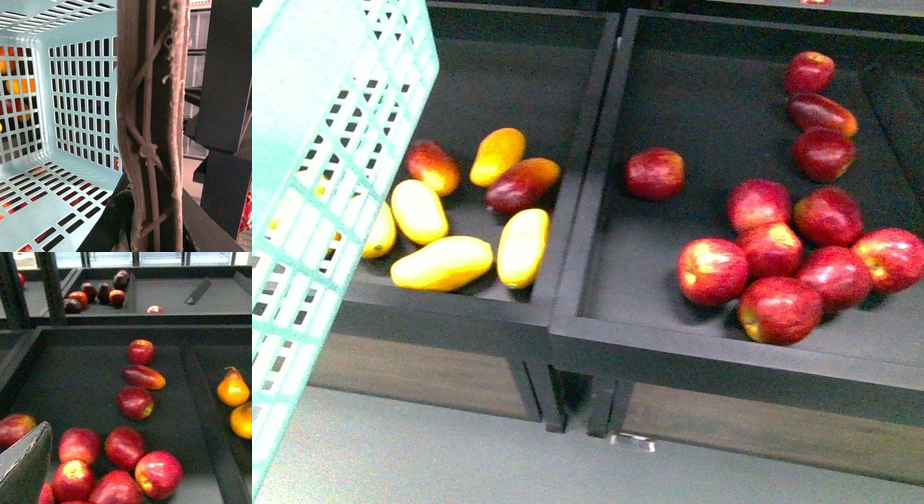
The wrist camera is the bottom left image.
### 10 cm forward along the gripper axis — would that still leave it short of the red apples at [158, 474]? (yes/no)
Yes.

